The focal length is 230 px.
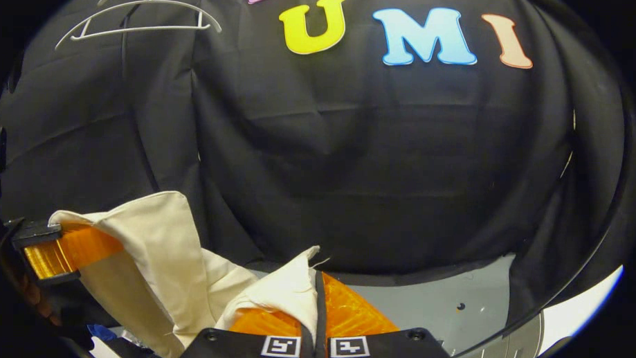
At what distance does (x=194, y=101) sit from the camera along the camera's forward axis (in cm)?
91.0

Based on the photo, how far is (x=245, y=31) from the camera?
2.511ft

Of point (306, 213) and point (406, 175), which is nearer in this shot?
point (406, 175)

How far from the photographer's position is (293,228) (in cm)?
98.1

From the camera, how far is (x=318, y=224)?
3.073 ft

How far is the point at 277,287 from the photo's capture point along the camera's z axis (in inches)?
4.21

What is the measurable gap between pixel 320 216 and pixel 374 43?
2.671ft

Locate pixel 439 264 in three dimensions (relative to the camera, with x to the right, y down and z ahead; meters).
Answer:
(0.599, 0.473, 0.902)

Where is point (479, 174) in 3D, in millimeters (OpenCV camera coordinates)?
(604, -19, 672)

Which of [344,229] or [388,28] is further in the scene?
[344,229]

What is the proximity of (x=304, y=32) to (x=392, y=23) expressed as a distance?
1.133 ft

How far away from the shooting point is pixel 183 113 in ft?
2.911

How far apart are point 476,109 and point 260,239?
1.159 meters

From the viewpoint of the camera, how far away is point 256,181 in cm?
94.7

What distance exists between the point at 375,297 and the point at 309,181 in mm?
682

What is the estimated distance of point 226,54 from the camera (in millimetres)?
807

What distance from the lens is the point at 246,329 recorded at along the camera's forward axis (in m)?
0.075

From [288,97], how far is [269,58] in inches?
8.73

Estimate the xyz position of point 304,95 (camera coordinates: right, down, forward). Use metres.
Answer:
(-0.049, -0.357, 0.786)

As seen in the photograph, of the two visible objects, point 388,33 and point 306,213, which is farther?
point 306,213

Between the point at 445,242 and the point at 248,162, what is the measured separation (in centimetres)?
96.0
